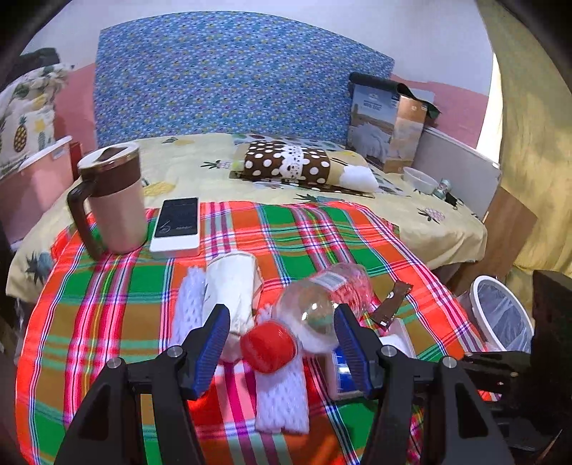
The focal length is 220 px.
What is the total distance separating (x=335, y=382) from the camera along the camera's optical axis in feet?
0.47

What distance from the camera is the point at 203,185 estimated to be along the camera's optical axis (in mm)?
608

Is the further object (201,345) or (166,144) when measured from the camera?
(166,144)

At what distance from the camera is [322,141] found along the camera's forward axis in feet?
4.23

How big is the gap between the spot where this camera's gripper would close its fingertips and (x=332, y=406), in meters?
0.10

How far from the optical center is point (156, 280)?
0.708 ft

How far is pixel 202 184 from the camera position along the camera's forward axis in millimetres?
615

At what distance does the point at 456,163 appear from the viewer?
912mm

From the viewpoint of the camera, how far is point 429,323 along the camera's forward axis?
0.23 metres

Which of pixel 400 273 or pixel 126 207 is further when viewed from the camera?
pixel 400 273

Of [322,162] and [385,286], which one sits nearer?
[385,286]

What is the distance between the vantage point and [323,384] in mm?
164

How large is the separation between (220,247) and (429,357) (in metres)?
0.29

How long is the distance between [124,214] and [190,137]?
1.02 m

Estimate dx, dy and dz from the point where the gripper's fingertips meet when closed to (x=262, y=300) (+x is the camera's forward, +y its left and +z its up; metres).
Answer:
(0.090, 0.021, -0.015)

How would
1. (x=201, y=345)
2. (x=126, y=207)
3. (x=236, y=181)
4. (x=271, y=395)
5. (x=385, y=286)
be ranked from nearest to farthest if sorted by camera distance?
(x=201, y=345) → (x=271, y=395) → (x=126, y=207) → (x=385, y=286) → (x=236, y=181)

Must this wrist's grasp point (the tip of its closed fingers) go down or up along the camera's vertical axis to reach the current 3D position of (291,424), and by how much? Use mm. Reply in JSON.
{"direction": "down", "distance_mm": 76}

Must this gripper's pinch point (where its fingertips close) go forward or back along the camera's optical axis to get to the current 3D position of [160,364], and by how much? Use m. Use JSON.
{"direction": "back", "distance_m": 0.066}

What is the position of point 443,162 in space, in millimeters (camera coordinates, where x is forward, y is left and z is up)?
(1001, -965, 538)

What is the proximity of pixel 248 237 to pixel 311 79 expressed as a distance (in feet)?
4.14

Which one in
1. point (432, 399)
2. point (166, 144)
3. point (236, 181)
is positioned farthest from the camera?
point (166, 144)

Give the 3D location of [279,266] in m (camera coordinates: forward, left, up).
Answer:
(0.265, 0.005, -0.017)

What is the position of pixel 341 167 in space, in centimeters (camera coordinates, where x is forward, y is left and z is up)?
(68.1, -19.1, 28.0)

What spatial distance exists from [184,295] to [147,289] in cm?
6.8

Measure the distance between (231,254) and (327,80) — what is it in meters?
1.39

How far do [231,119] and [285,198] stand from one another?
801 millimetres

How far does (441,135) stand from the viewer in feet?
3.13
